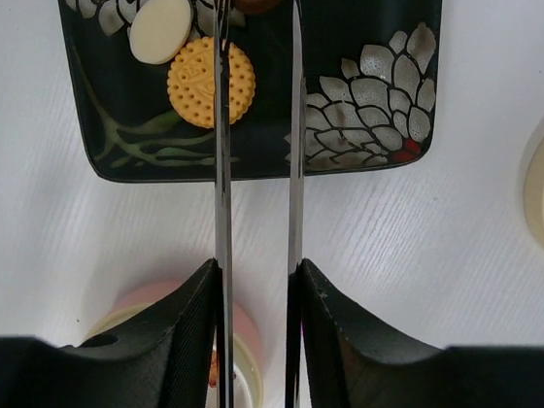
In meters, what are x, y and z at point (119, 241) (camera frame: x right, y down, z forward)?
(-0.101, 0.025, 0.249)

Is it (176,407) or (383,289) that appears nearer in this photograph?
(176,407)

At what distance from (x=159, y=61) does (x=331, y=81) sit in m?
0.09

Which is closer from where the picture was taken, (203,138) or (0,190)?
(203,138)

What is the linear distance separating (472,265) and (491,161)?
6.7cm

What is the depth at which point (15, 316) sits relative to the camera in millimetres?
264

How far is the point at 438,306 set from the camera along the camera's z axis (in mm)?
253

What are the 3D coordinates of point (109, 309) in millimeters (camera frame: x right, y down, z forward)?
(-114, 74, 261)

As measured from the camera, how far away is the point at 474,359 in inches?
1.29

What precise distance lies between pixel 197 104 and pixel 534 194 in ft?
0.67

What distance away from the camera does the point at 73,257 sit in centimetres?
25.3

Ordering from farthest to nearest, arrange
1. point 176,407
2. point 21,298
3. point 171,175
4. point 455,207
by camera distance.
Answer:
point 21,298
point 455,207
point 171,175
point 176,407

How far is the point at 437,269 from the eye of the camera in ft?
0.81

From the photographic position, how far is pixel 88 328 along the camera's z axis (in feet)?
0.87

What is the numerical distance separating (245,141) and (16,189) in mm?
156

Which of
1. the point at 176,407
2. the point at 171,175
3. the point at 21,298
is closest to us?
the point at 176,407

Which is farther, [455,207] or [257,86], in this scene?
[455,207]

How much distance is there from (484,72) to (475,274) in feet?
0.41

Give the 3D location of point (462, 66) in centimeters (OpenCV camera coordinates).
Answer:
(10.9, -7.9, 21.9)

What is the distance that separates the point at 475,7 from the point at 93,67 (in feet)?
0.69

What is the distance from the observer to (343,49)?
210 mm

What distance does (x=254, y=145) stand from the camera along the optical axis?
0.22 m

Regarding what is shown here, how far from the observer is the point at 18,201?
24.5 cm
